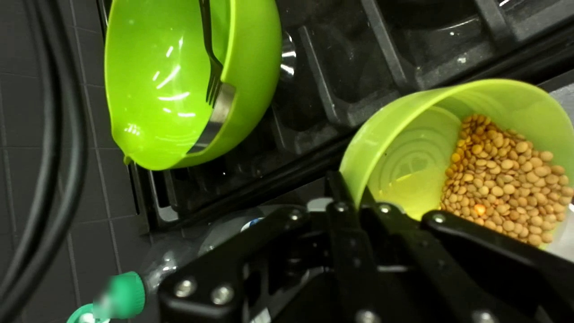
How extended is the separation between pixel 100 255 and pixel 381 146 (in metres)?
0.405

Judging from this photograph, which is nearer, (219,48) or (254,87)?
(254,87)

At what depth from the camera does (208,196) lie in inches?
15.07

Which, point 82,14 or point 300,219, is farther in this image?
point 82,14

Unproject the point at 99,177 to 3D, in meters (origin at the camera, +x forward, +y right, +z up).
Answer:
(0.445, -0.254, -0.021)

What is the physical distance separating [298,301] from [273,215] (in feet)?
0.134

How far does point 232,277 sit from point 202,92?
27.5cm

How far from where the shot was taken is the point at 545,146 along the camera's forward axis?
176 millimetres

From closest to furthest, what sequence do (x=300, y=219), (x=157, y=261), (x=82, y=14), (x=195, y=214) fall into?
(x=300, y=219) < (x=157, y=261) < (x=195, y=214) < (x=82, y=14)

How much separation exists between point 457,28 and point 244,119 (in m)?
0.188

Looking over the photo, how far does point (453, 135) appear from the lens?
0.664 ft

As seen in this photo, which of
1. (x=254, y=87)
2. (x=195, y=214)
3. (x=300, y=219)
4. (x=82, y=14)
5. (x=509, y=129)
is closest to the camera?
(x=300, y=219)

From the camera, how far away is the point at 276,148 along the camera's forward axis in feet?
1.030

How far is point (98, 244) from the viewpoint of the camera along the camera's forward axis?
0.414 metres

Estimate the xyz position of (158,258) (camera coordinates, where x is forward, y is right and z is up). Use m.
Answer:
(0.261, -0.102, -0.077)

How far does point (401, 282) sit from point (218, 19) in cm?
28.0

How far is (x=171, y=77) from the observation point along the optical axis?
0.343 meters

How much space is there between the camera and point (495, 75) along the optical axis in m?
0.222

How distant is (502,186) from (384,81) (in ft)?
0.499

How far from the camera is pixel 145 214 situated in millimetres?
438

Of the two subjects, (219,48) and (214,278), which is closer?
(214,278)

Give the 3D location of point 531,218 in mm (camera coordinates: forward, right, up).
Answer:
(181, 134, -31)

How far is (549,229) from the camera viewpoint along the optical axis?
176 mm
